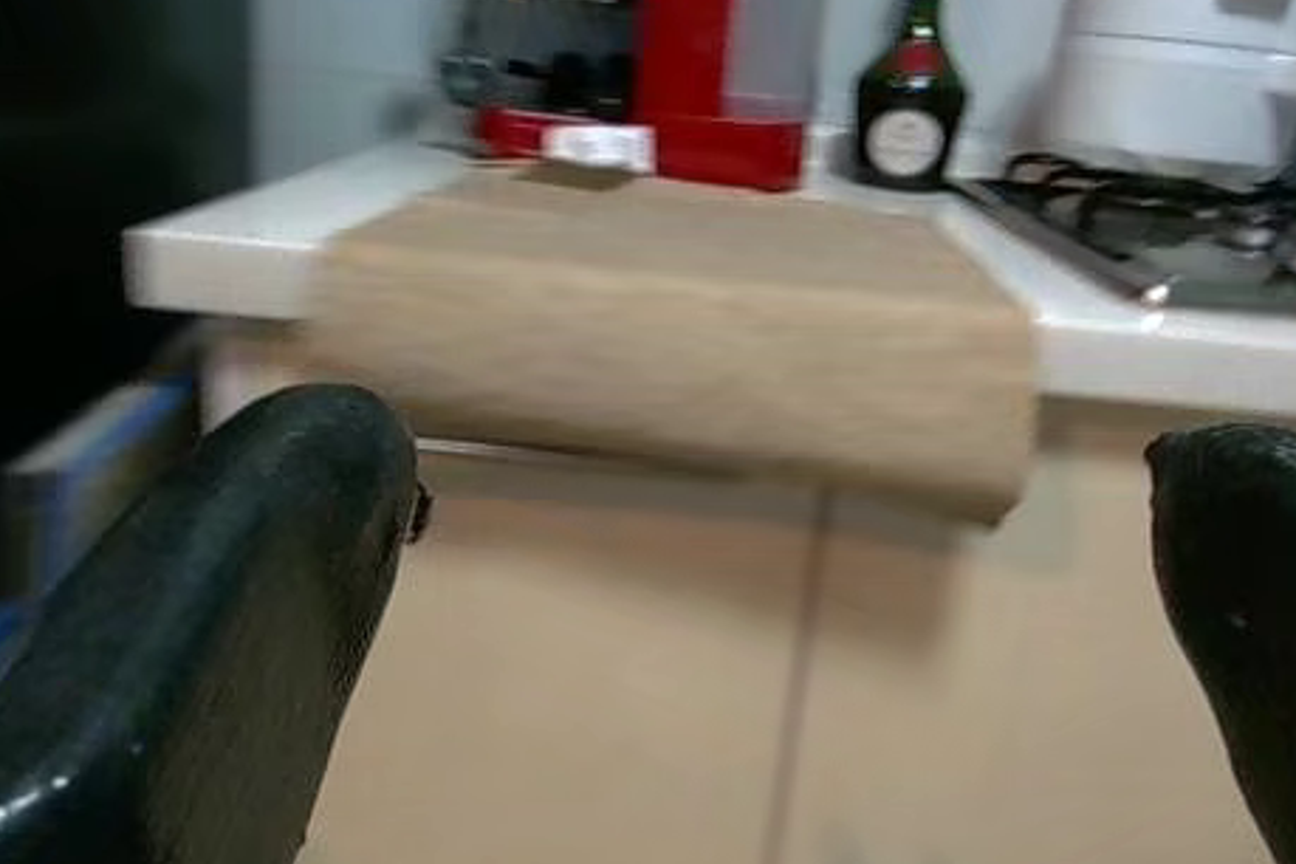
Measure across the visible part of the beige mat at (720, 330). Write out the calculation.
Actual size ≈ 32.2 cm
Endpoints: (312, 265), (1037, 381)
Apparent size = sqrt((1037 - 312)^2 + (381 - 265)^2) = 734 px
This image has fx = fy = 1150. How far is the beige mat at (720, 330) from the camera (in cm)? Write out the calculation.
Distance from the camera = focal length * actual size / apparent size = 1150 * 32.2 / 734 = 50.4 cm
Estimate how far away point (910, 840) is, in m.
0.606
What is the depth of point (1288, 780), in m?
0.082
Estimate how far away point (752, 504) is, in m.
0.534
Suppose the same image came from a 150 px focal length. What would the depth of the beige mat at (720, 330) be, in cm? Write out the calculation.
Distance from the camera = focal length * actual size / apparent size = 150 * 32.2 / 734 = 6.6 cm
